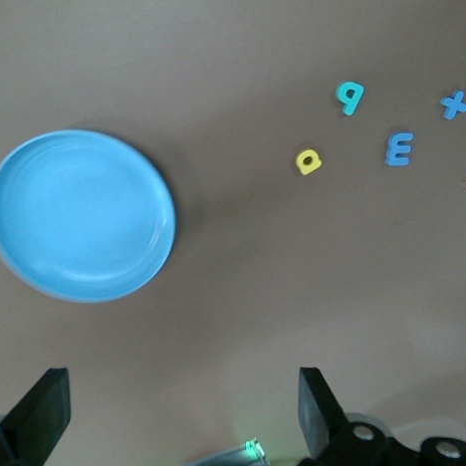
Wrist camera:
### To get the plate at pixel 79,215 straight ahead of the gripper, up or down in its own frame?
Up.

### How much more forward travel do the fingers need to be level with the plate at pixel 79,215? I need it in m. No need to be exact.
About 0.27 m.

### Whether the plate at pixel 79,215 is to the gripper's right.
no

